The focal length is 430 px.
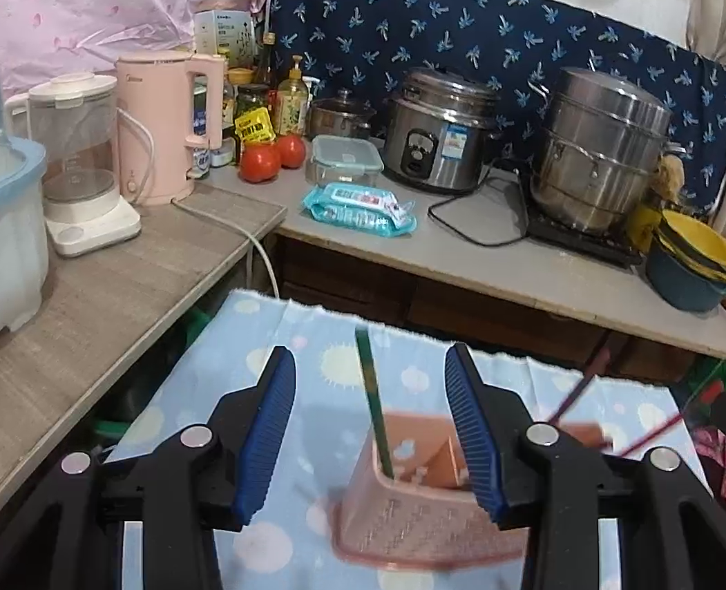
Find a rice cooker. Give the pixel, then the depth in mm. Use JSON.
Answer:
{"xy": [437, 141], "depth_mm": 853}

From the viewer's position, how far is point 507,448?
0.079m

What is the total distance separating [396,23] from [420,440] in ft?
3.562

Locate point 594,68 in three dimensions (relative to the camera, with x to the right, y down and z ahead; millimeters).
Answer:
(622, -585, 888)

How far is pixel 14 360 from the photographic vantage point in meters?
0.329

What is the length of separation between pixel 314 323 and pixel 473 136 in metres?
0.580

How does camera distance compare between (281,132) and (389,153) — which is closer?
(389,153)

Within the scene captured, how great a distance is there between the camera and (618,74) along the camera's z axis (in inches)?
34.49

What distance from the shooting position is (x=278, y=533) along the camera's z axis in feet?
1.044

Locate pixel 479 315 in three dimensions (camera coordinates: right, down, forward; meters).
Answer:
(0.230, 0.043, 0.821)

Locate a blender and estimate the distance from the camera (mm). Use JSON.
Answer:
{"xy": [85, 168], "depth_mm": 480}

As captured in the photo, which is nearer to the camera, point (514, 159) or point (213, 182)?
point (213, 182)

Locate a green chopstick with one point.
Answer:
(371, 403)

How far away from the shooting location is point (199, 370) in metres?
0.440

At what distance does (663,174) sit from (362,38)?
2.892 feet

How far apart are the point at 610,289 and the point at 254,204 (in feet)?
2.253

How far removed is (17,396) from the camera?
11.81 inches

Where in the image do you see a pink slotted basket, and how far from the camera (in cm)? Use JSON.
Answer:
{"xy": [416, 514], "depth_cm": 25.1}

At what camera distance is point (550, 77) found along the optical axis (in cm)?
94.4

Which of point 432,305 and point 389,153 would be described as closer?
point 432,305

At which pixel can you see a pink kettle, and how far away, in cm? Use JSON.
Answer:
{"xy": [161, 127], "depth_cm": 56.6}

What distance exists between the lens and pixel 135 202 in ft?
2.006

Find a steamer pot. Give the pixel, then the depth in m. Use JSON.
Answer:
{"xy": [603, 155], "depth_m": 0.704}
